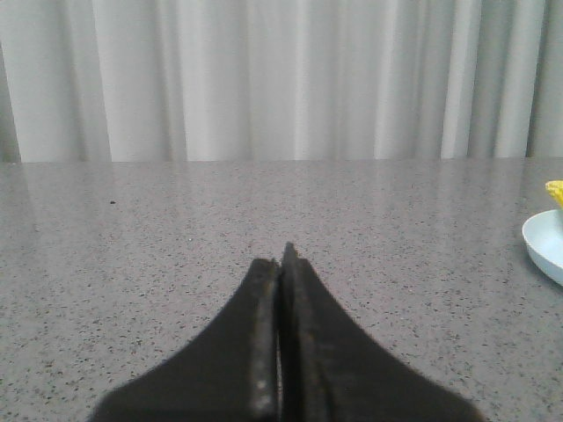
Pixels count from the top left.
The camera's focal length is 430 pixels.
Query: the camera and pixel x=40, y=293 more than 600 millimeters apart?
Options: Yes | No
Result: No
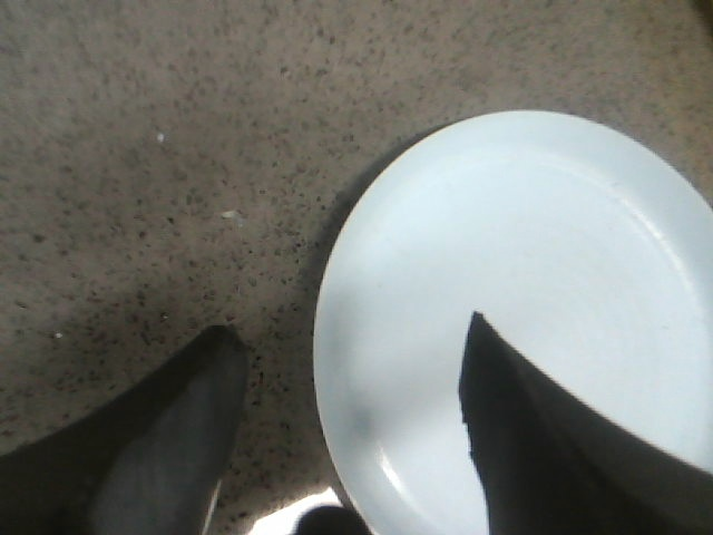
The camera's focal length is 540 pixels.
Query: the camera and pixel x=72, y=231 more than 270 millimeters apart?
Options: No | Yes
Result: No
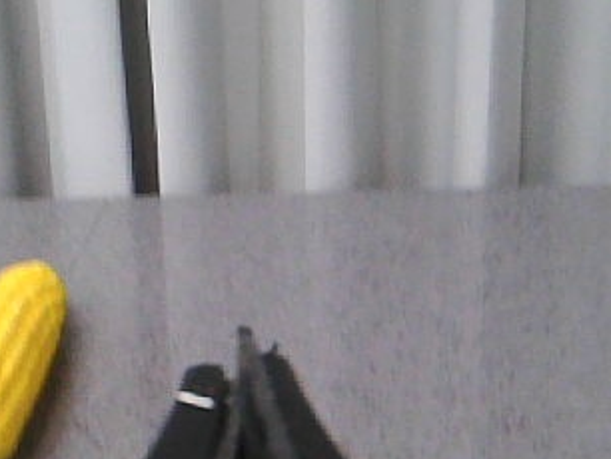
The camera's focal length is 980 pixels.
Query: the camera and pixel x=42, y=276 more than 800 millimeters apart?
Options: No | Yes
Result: No
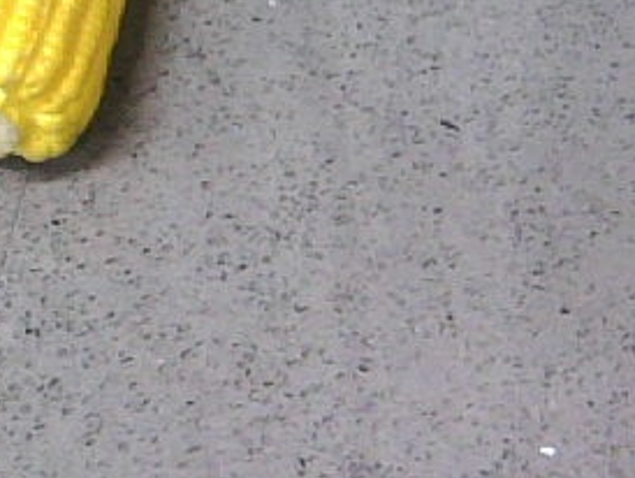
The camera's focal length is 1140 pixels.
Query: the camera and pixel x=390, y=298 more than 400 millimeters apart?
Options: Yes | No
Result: No
